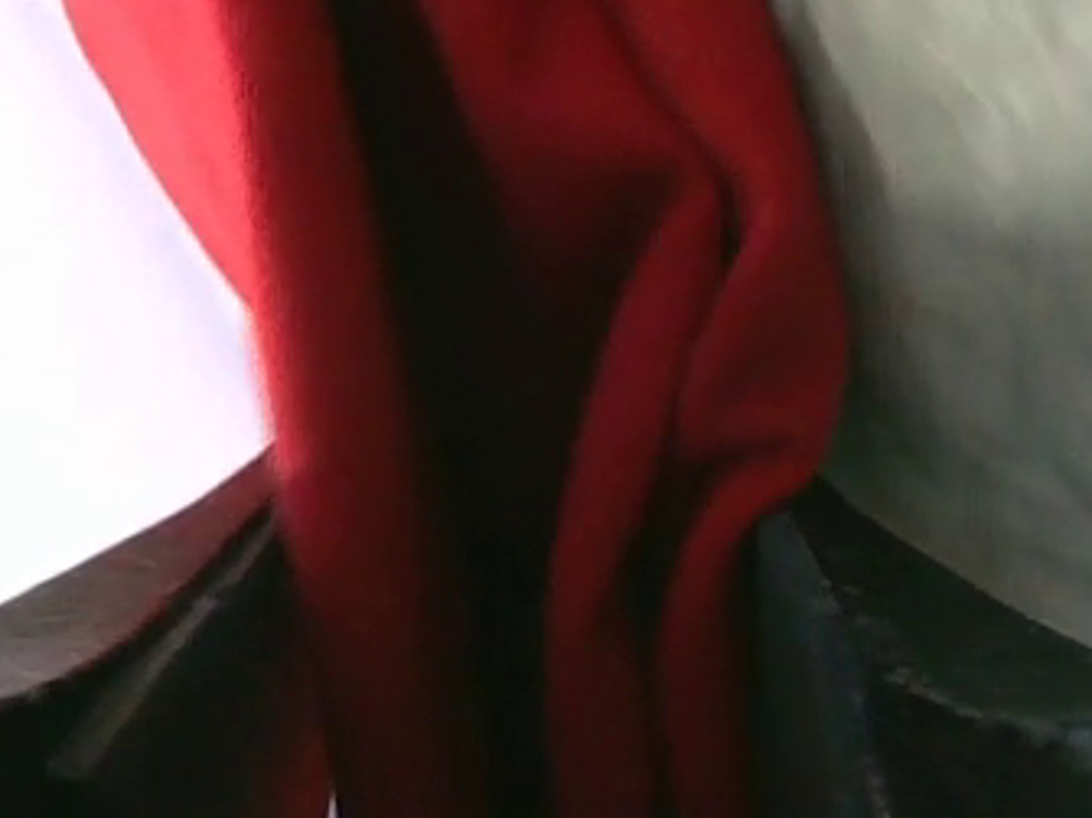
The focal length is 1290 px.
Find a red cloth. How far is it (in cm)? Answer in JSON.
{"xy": [415, 1], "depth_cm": 10.1}
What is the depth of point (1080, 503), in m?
0.099
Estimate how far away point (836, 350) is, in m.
0.104
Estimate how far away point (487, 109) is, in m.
0.101
